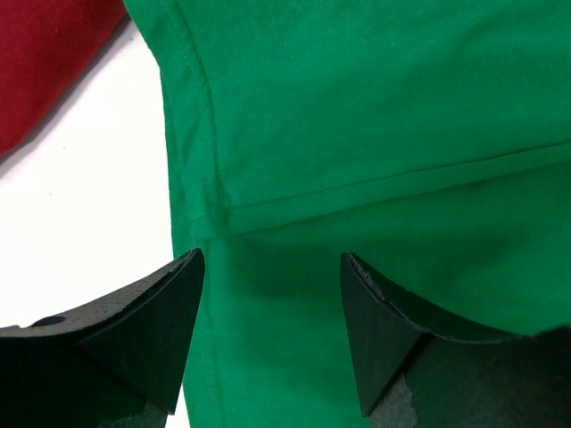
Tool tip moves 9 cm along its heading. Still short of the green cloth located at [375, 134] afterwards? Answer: no
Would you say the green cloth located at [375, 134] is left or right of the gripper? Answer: right
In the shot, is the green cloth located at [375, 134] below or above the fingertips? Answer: above
